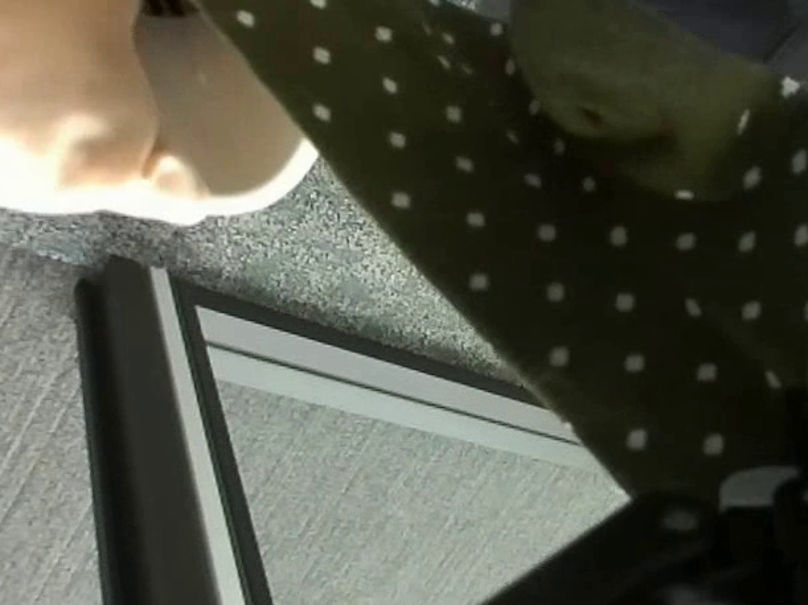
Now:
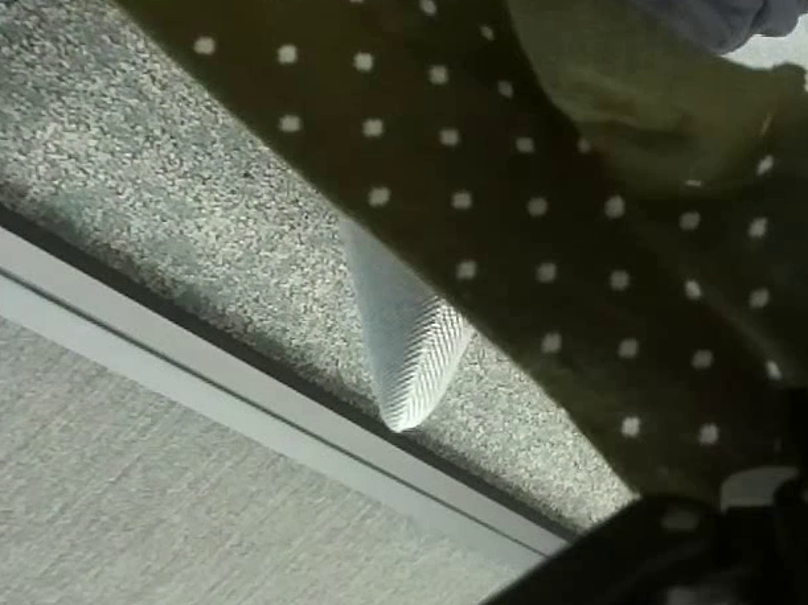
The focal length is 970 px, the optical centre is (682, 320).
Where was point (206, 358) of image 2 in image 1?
[396, 377]
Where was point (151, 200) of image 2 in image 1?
[321, 254]
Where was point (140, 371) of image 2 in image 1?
[345, 399]
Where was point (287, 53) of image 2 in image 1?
moved
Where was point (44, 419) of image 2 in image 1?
[278, 455]
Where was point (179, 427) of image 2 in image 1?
[385, 438]
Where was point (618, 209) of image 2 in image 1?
moved
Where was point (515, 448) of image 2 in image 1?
hidden
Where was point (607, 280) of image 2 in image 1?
moved
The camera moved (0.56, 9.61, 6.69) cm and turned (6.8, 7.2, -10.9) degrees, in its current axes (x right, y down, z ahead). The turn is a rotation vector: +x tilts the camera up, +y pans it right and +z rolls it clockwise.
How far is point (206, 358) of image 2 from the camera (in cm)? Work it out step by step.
Same point in image 1: (396, 377)
Lens distortion: small
With the camera's turn undone = (396, 377) rotated by (-6.8, -7.2, 10.9) degrees = (237, 428)
Disparity in y = 428 - 358 = 70 px
Pixels from centre = 428 - 320 = 108 px
Depth = (focal length * move down - pixels from centre * move ahead) / disparity = (970 * 9.61 - 108 * 6.69) / 70 = (9321.7 - 722.52) / 70 = 8599.18 / 70 = 122.8 cm
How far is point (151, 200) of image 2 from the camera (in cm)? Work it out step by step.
Same point in image 1: (321, 254)
Lens distortion: small
With the camera's turn undone = (321, 254) rotated by (-6.8, -7.2, 10.9) degrees = (187, 286)
Disparity in y = 286 - 200 = 86 px
Pixels from centre = 286 - 320 = -34 px
Depth = (focal length * move down - pixels from centre * move ahead) / disparity = (970 * 9.61 - (-34) * 6.69) / 86 = (9321.7 - (-227.46)) / 86 = 9549.16 / 86 = 111.0 cm
